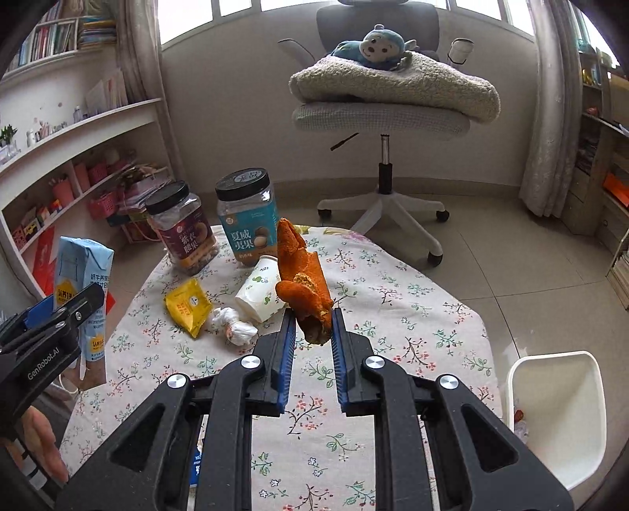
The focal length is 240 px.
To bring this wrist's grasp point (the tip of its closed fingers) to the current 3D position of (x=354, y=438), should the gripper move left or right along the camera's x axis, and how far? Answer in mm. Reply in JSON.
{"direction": "right", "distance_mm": 40}

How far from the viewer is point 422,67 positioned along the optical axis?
40.4 centimetres

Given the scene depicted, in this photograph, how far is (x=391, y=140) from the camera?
1095 mm

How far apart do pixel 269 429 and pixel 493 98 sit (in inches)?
30.03

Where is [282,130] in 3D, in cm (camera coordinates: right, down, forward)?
(-16.5, -65.1, 112.1)

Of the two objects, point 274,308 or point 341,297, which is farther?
point 341,297

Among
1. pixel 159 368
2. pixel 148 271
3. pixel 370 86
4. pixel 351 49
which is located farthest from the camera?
pixel 148 271

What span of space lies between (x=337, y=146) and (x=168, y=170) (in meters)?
0.97

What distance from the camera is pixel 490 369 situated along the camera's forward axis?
224mm

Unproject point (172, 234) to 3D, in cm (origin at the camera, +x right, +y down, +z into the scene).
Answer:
(-25.6, -4.1, 38.3)

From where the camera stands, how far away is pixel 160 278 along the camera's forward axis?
17.76 inches

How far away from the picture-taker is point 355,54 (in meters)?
0.50

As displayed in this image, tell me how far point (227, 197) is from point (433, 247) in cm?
65.1

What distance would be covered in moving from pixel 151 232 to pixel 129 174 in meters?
0.35

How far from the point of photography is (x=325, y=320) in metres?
0.10

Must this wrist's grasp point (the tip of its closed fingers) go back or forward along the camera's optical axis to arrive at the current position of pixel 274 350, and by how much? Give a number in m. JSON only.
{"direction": "back", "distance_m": 0.043}

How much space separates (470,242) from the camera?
2.768 feet

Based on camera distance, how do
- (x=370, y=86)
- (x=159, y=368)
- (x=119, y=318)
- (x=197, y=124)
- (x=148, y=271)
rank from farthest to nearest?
(x=197, y=124)
(x=148, y=271)
(x=119, y=318)
(x=370, y=86)
(x=159, y=368)

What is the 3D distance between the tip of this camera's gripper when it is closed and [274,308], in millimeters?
212

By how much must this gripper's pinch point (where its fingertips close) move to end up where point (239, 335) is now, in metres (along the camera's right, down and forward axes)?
(-0.100, 0.066, 0.168)

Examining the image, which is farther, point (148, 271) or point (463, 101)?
point (148, 271)

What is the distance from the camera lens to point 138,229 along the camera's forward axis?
1.12 metres

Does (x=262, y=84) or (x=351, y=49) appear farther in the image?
(x=262, y=84)

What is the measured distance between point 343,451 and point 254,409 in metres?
0.20

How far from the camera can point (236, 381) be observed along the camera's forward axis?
0.07 m

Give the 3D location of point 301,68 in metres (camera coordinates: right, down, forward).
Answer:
(-0.062, -0.907, 0.908)

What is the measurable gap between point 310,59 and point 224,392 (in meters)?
0.97
